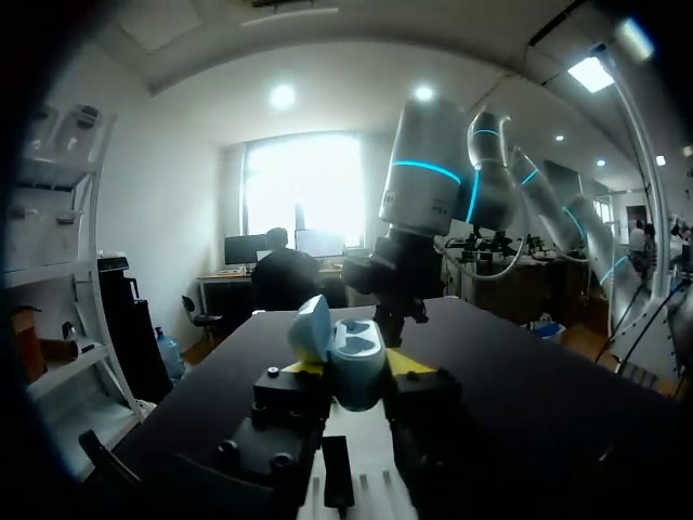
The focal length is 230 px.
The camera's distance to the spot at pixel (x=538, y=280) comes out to 1.31m.
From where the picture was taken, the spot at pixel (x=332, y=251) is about 2.49m away.
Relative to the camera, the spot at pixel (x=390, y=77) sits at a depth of 1.60m.
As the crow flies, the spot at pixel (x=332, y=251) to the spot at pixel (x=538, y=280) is 2.03m.
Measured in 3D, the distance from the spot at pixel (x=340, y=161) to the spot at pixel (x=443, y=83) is 1.60m.
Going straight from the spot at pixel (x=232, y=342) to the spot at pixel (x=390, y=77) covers 2.34m.
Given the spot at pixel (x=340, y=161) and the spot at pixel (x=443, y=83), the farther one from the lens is the spot at pixel (x=340, y=161).
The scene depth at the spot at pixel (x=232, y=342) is 0.44m.
